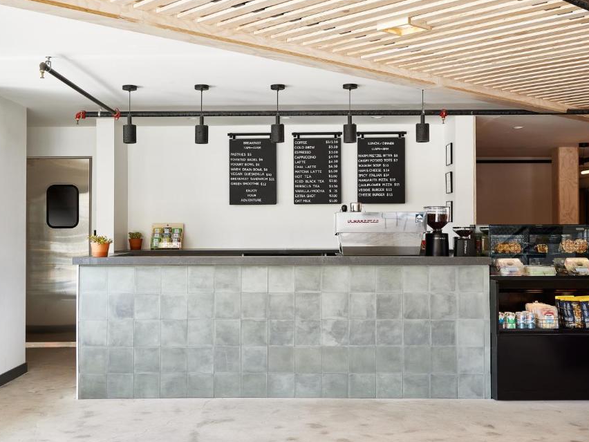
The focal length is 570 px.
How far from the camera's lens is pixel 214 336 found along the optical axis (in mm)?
4439

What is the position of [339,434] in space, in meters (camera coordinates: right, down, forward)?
(0.29, 1.37, 3.65)

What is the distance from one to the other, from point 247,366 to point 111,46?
8.35 feet

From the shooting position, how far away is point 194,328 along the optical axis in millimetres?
4438

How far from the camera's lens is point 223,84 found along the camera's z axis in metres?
4.78

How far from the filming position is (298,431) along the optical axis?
3694 millimetres

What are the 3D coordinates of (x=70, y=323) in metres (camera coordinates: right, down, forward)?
(-2.66, 1.22, 6.72)

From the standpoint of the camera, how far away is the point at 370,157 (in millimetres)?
6528

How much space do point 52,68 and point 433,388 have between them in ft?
12.3

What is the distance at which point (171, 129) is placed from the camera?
658 cm

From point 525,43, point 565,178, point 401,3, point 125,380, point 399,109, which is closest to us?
point 401,3

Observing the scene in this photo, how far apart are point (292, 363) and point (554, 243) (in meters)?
2.28

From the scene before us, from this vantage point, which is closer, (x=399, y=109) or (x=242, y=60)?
(x=242, y=60)

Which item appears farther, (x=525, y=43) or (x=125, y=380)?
(x=125, y=380)

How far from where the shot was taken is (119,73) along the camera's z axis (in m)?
4.44

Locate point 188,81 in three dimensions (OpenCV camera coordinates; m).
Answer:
(-0.88, -1.15, 4.72)

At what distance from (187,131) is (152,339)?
292 centimetres

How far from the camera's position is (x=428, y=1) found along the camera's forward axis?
2969mm

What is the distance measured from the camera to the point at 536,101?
16.4 ft

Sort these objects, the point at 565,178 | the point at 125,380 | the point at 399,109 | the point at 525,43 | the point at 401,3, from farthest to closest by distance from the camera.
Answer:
the point at 565,178
the point at 399,109
the point at 125,380
the point at 525,43
the point at 401,3

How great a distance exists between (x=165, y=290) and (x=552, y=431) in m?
2.91

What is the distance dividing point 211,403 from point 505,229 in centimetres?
268

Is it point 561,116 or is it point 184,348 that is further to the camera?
point 561,116
